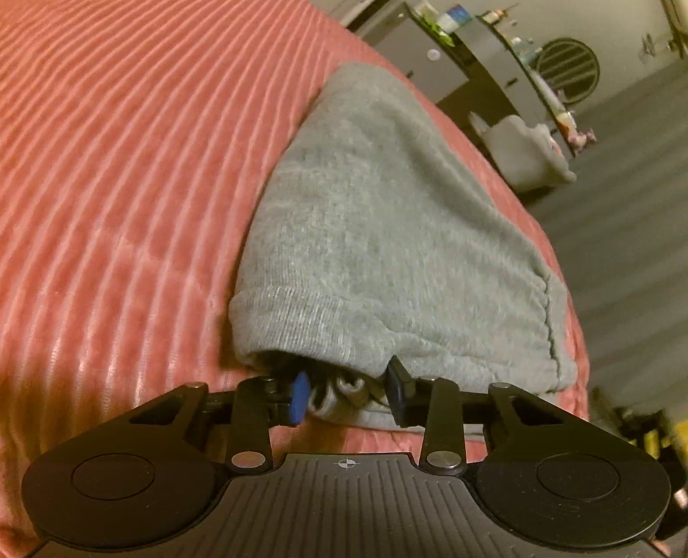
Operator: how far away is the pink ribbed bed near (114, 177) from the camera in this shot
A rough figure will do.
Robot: 0.13 m
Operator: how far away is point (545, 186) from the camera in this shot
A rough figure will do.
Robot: 1.54 m
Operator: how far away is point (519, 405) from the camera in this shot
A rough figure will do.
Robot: 0.08 m
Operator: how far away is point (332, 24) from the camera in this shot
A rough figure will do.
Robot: 0.41 m
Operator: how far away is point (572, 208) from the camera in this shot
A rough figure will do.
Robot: 1.53 m
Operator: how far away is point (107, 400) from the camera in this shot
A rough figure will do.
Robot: 0.09 m
